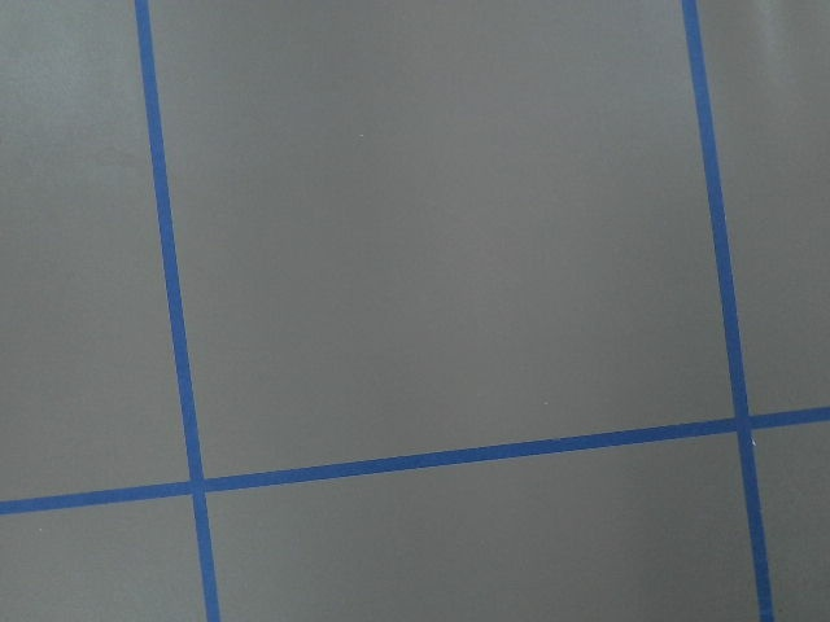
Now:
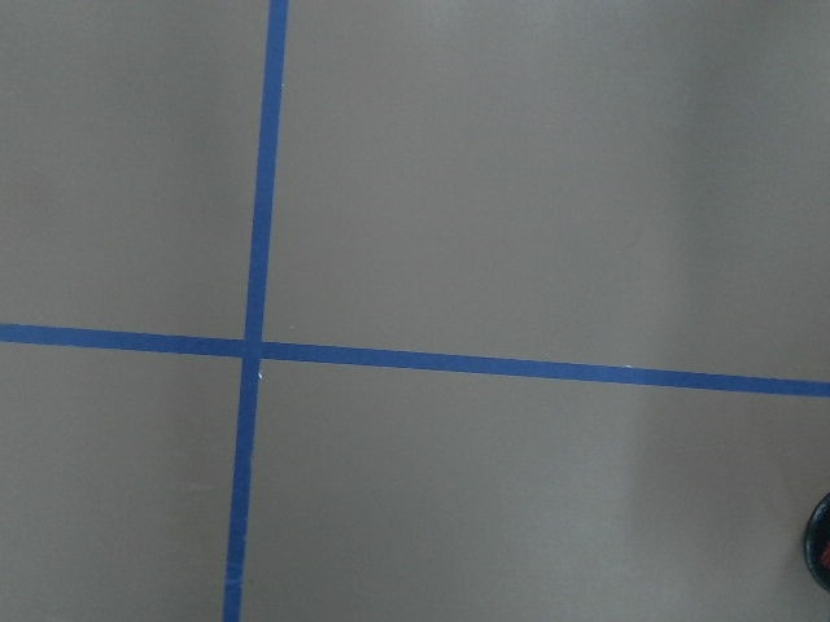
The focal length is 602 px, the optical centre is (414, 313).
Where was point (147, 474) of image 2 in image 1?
[678, 535]
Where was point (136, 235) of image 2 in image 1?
[638, 353]
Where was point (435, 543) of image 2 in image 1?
out of view
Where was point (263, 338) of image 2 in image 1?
[751, 412]
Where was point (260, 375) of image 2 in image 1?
[749, 442]
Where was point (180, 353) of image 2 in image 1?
[686, 436]
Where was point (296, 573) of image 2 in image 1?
[807, 597]
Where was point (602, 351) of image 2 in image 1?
out of view
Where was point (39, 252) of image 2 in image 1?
[572, 380]
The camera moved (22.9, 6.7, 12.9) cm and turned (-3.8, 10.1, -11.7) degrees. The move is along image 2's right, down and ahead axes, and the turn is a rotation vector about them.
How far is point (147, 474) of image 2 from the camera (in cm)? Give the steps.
Same point in image 1: (678, 535)
Lens distortion: small
Without the rotation = (678, 535) rotated by (3.8, -10.1, 11.7) degrees = (514, 515)
Shift in x = 514 - 147 = 367 px
Pixels from centre = 514 - 414 = 100 px
Depth = (focal length × move right - pixels from centre × move ahead) / shift = (602 × 22.9 - 100 × 12.9) / 367 = (13785.8 - 1290) / 367 = 12495.8 / 367 = 34.0 cm
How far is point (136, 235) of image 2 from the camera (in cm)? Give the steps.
Same point in image 1: (638, 353)
Lens distortion: small
Without the rotation = (638, 353) rotated by (3.8, -10.1, 11.7) degrees = (516, 344)
Shift in x = 516 - 136 = 380 px
Pixels from centre = 516 - 414 = 102 px
Depth = (focal length × move right - pixels from centre × move ahead) / shift = (602 × 22.9 - 102 × 12.9) / 380 = (13785.8 - 1315.8) / 380 = 12470 / 380 = 32.8 cm
